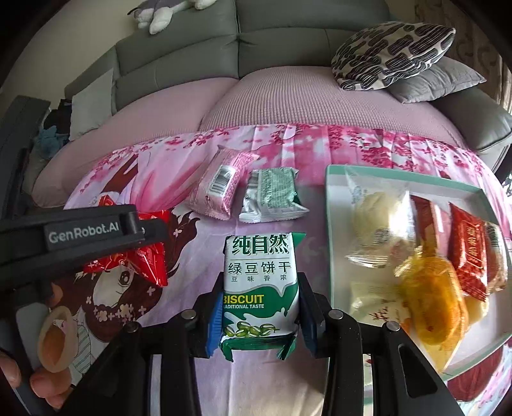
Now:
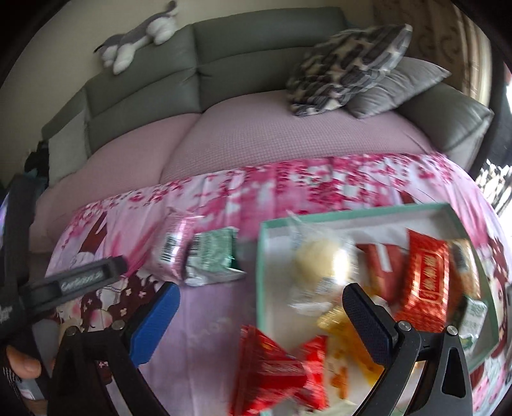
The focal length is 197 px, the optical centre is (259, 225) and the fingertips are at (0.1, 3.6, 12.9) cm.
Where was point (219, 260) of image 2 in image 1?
[283, 194]
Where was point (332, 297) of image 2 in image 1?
[388, 249]
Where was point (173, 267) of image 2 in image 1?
[224, 201]
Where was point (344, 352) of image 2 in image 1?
[407, 305]
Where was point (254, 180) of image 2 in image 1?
[308, 135]
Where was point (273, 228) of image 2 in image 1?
[335, 174]
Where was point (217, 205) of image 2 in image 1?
[270, 151]
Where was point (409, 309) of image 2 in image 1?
[461, 269]
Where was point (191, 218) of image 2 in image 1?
[246, 155]
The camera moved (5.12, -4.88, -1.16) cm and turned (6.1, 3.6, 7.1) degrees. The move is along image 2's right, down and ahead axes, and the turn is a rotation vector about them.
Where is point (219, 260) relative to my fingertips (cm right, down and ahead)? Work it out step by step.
Match in image 1: (283, 194)
Lens distortion: small
With the camera's turn undone = (283, 194) rotated by (-6.1, -3.6, -7.1) degrees = (268, 213)
Shift in x = 268 - 219 = 49 px
Pixels from centre = 268 - 259 = 9 px
Depth = (focal length * move right - pixels from centre * move ahead) / shift = (197 * 5.12 - 9 * (-1.16)) / 49 = (1008.64 - (-10.44)) / 49 = 1019.08 / 49 = 20.8 cm
Right of the camera = (x - centre x) * depth / focal length = (219 - 259) * 20.8 / 197 = -4.2 cm
Down from the camera = (y - centre y) * depth / focal length = (260 - 225) * 20.8 / 197 = 3.7 cm
Offset = (right, down, depth) - fingertips = (-4.2, 3.7, 20.8) - (0.1, 3.6, 12.9) = (-4.3, 0.1, 7.9) cm
Between the fingers? no
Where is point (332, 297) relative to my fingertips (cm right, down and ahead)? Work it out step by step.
Match in image 1: (388, 249)
Lens distortion: too large to triangulate
Depth by eye ≈ 15.8 cm
Right of the camera ≈ 6.4 cm
Down from the camera ≈ 6.3 cm
Offset = (right, down, depth) - fingertips = (6.4, 6.3, 15.8) - (0.1, 3.6, 12.9) = (6.3, 2.7, 2.9) cm
Between the fingers? no
